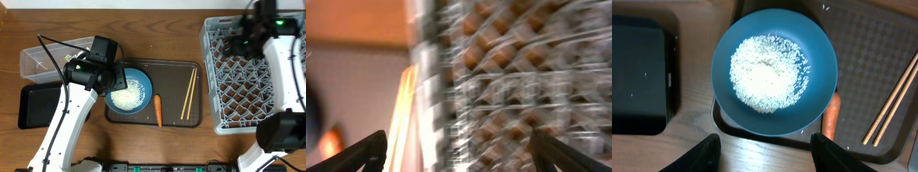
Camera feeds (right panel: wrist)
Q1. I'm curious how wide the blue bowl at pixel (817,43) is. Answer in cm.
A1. 20.7

